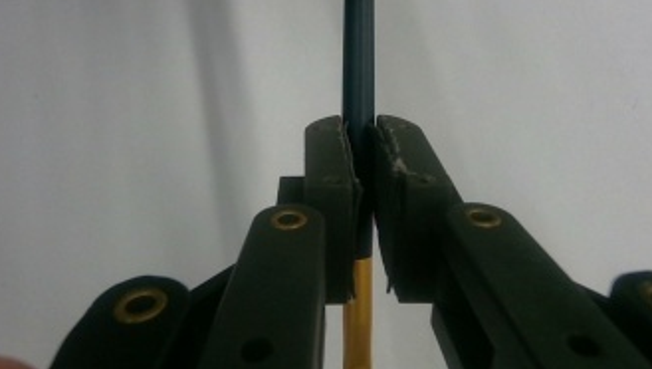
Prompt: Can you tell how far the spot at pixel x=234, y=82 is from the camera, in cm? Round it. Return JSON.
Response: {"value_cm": 19}

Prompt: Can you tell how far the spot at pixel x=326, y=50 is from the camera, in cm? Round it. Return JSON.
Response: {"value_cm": 21}

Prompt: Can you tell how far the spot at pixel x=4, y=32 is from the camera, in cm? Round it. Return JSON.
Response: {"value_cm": 17}

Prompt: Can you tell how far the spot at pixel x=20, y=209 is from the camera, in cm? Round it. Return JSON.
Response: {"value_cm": 15}

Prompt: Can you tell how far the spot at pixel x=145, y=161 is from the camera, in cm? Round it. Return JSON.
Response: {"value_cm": 17}

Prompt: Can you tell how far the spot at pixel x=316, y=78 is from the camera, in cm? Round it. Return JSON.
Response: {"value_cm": 20}

